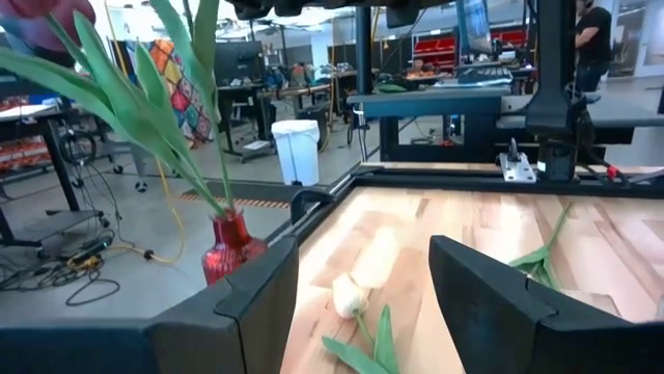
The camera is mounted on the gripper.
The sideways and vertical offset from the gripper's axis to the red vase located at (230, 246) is 10 centimetres to the left and 9 centimetres down.
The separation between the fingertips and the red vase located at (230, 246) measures 21 centimetres.
